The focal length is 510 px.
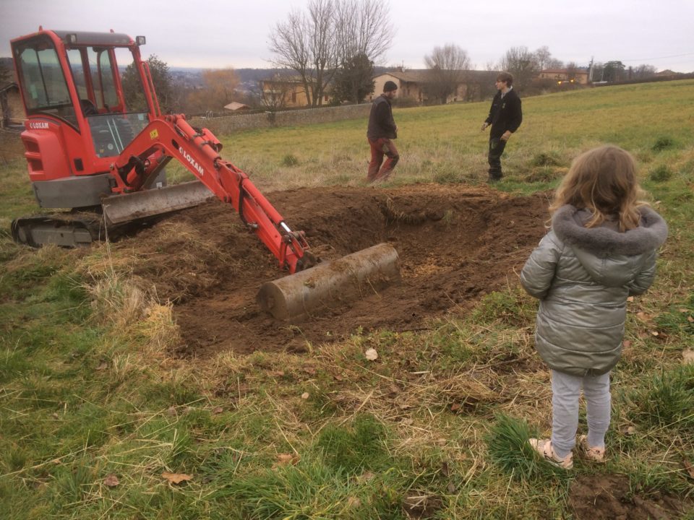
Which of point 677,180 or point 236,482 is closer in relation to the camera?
point 236,482

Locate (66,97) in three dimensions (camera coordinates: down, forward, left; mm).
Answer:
(-2419, 7566, 4186)

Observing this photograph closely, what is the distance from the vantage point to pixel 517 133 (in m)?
22.3

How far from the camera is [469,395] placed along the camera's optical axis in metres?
3.53

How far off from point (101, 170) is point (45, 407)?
493cm

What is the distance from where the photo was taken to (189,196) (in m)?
8.52

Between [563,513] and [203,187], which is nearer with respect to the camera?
[563,513]

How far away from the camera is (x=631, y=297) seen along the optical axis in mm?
4973

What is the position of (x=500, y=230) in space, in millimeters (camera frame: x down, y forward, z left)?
(-428, 7418, -2245)

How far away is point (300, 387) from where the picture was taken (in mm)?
3809

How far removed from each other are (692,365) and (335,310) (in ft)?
10.1

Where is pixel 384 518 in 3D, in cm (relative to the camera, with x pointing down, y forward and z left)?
(133, 262, -20)

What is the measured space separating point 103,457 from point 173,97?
35.2 metres

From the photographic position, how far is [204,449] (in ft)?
10.5

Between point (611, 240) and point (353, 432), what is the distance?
1.88 m

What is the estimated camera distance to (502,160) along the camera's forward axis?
12.8 metres

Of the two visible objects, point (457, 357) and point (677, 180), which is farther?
point (677, 180)

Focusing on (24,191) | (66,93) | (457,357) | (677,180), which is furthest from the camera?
(24,191)

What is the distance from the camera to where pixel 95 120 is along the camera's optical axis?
7805 millimetres

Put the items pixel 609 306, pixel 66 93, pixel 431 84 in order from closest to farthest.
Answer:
pixel 609 306 → pixel 66 93 → pixel 431 84

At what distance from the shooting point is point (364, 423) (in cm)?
328

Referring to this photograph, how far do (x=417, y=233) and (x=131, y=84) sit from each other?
5474 millimetres

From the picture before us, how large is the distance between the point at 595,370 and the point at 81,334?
14.8 ft
